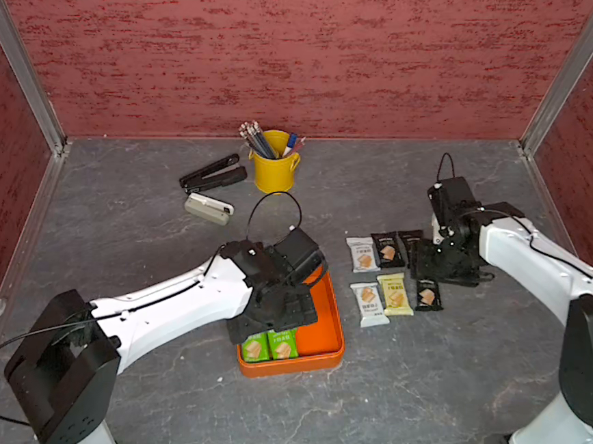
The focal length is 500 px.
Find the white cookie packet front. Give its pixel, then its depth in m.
(368, 300), 0.947 m
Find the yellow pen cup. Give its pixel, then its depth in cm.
(274, 173), 109.9 cm
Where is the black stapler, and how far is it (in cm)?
(228, 169), 114.2 cm
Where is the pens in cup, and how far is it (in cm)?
(250, 130), 101.3 cm
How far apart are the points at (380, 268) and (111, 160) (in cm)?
68.2
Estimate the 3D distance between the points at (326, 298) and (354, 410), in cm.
20.9
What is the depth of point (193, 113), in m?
1.213
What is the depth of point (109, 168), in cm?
118.9
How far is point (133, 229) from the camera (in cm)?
106.7
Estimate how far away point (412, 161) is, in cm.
120.8
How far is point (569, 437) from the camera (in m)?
0.555
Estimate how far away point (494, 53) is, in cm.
107.7
